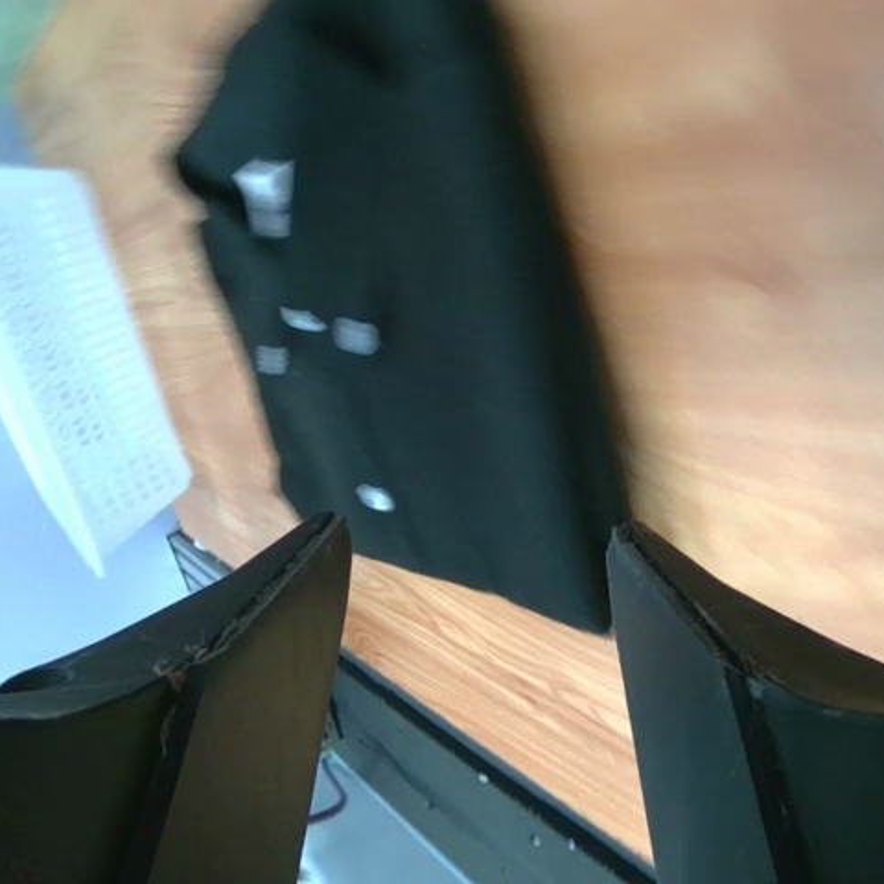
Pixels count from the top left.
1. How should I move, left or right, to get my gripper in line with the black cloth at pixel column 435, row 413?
With the gripper as reference, the black cloth at pixel column 435, row 413 sits to the left.
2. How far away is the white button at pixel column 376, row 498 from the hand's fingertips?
Right now, the white button at pixel column 376, row 498 is 220 mm from the gripper tips.
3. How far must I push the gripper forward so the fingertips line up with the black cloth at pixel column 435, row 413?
Depth-wise, along the approach, the black cloth at pixel column 435, row 413 lies in front of the fingers by 115 mm.
